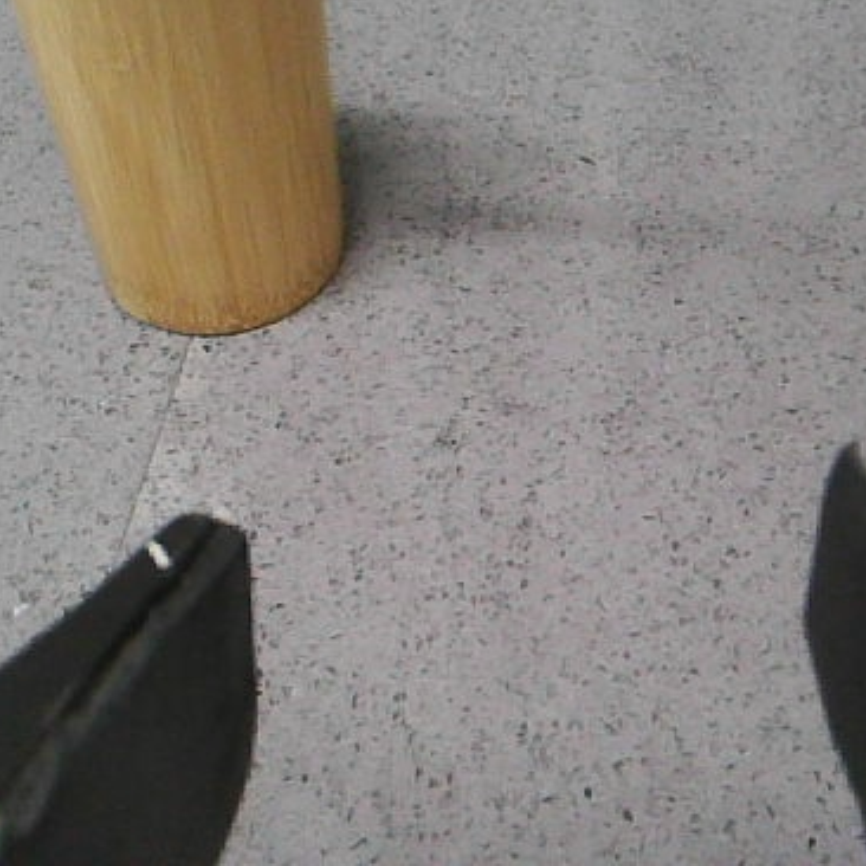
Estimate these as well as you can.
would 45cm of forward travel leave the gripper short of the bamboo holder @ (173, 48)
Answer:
no
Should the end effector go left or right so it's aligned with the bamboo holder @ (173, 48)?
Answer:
left
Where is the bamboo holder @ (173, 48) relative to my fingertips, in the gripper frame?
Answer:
left: 8.6cm, then up: 2.0cm, then forward: 19.4cm
